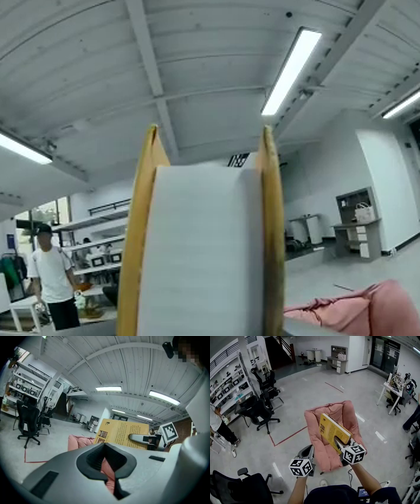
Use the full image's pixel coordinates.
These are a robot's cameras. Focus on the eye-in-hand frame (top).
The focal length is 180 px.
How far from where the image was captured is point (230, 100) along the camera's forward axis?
8.284ft

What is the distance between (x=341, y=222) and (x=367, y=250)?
0.949 meters

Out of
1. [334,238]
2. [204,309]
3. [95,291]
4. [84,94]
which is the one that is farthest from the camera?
[334,238]

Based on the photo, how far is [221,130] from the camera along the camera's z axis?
3174mm

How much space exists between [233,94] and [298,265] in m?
3.149

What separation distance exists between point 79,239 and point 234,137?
349.1 centimetres

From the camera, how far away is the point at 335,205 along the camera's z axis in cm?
334.7

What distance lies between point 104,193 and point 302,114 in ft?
15.087

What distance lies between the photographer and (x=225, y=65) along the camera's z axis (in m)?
1.961

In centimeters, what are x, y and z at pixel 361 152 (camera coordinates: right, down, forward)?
(272.8, -45.7, 279.3)

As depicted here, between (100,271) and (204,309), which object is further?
(100,271)

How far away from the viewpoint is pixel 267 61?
1.984m

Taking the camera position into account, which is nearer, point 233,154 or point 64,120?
point 64,120

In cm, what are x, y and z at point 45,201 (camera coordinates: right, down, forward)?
(-336.2, 45.7, 285.6)

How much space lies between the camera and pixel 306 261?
289.6 cm

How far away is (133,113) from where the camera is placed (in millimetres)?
2223

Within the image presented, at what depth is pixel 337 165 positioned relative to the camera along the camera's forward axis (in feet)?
10.851
